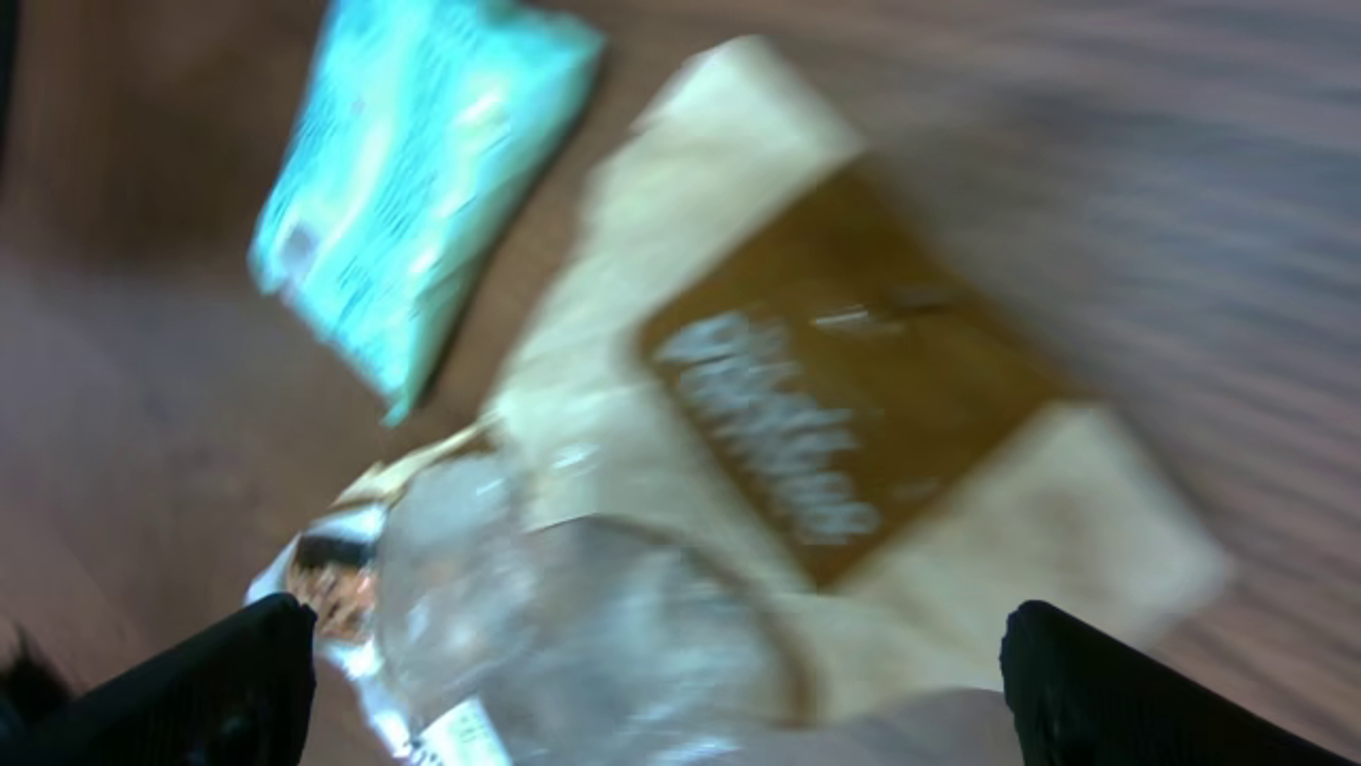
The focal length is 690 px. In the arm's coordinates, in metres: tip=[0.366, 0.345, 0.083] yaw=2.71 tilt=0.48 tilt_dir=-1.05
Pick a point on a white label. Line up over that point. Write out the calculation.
White label: pixel (475, 737)
Spot straight below the gripper: (770, 517)
Error right in the image ≈ -0.083 m
Error up in the image ≈ -0.078 m
Image right, in the arm's axes = (cos(yaw), sin(yaw)) = (cos(2.71), sin(2.71)) = (-0.908, 0.418)
Image up, in the arm's axes = (-sin(yaw), cos(yaw)) = (-0.418, -0.908)
Move = error right × image right + error up × image up = -0.083 × (-0.908, 0.418) + (-0.078) × (-0.418, -0.908) = (0.108, 0.036) m
Target = tip + move = (0.366, 0.345) + (0.108, 0.036) = (0.474, 0.381) m
Distance to move = √(0.108² + 0.036²) = 0.114 m
Lined up before the move (within 0.02 m)? 0.114 ≥ 0.02, so no
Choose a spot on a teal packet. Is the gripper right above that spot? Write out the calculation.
Teal packet: pixel (451, 77)
Spot straight below the gripper: (770, 517)
Error right in the image ≈ -0.086 m
Error up in the image ≈ 0.095 m
Image right, in the arm's axes = (cos(yaw), sin(yaw)) = (cos(2.71), sin(2.71)) = (-0.908, 0.418)
Image up, in the arm's axes = (-sin(yaw), cos(yaw)) = (-0.418, -0.908)
Move = error right × image right + error up × image up = -0.086 × (-0.908, 0.418) + 0.095 × (-0.418, -0.908) = (0.038, -0.122) m
Target = tip + move = (0.366, 0.345) + (0.038, -0.122) = (0.404, 0.223) m
Distance to move = √(0.038² + (-0.122)²) = 0.128 m
Lined up (within 0.02 m)? 0.128 ≥ 0.02, so no
